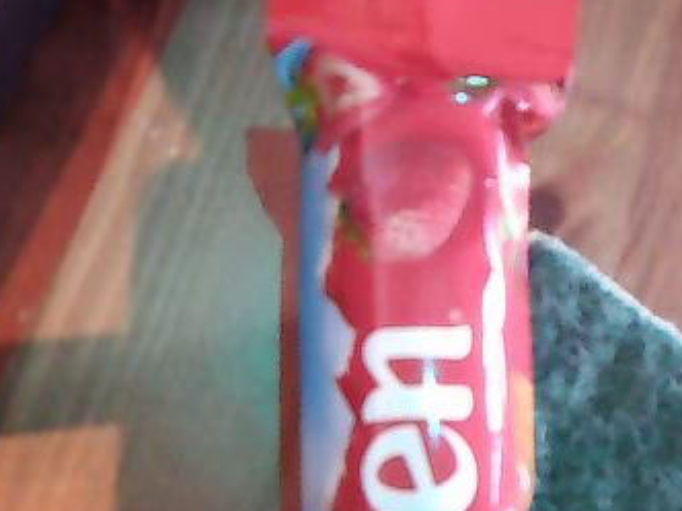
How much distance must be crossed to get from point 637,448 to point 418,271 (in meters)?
0.045

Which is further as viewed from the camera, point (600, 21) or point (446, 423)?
point (600, 21)

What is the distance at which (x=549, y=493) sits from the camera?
5.26 inches

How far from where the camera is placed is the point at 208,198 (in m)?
0.174

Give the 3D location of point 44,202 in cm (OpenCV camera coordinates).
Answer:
(-5.3, -0.9, 17.2)

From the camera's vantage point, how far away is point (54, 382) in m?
0.162

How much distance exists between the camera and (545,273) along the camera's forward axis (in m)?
0.142

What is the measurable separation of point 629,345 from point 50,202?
0.341 feet

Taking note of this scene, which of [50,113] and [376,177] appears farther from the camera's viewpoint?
[50,113]

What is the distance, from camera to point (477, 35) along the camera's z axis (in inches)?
5.28

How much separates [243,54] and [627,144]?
7.6 centimetres

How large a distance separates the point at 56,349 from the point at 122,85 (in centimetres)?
5.2

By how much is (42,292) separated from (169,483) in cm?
4.1

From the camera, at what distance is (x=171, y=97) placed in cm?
18.0

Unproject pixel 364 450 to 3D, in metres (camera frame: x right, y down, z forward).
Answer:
(0.003, 0.025, 0.115)

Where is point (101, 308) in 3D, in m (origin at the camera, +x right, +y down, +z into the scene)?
(-0.042, 0.010, 0.166)

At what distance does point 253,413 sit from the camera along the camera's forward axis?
16.1 cm

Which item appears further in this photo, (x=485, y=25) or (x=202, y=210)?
(x=202, y=210)

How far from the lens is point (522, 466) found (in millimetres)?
117

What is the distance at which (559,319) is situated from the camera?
14.1 cm

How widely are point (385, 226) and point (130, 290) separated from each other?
0.205 ft
